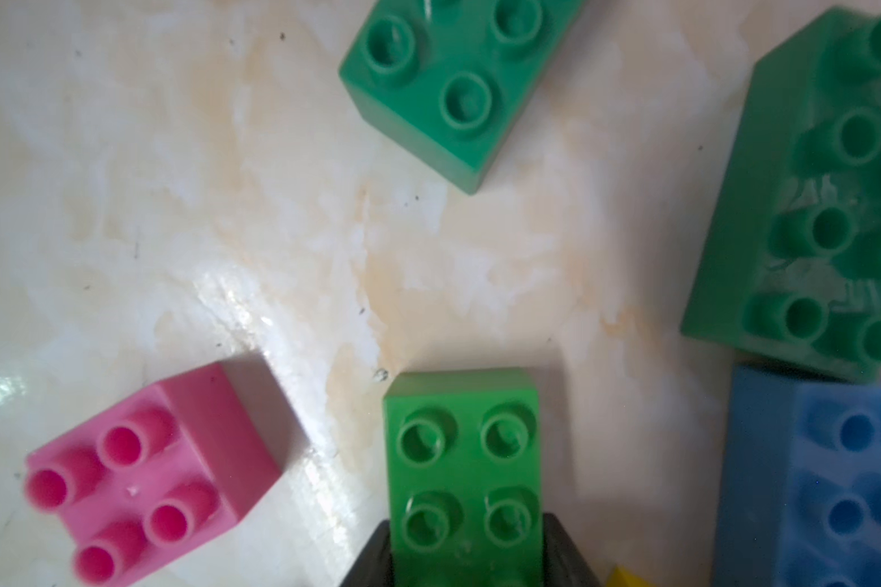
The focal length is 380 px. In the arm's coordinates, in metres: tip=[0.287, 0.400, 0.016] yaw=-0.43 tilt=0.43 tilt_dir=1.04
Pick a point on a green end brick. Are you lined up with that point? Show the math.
Green end brick: pixel (845, 158)
Going straight down, the gripper lands at: (471, 544)
Gap right in the image ≈ 0.069 m
Gap up in the image ≈ 0.081 m
Image right, in the arm's axes = (cos(yaw), sin(yaw)) = (cos(-0.43), sin(-0.43)) = (0.909, -0.417)
Image up, in the arm's axes = (-sin(yaw), cos(yaw)) = (0.417, 0.909)
Move = gap right * image right + gap up * image up = 0.069 * (0.909, -0.417) + 0.081 * (0.417, 0.909) = (0.096, 0.045) m
New position = tip + move = (0.287, 0.400) + (0.096, 0.045) = (0.383, 0.445) m
Length of the move = sqrt(0.096^2 + 0.045^2) = 0.106 m
Lined up (within 0.02 m)? 0.106 >= 0.02, so no
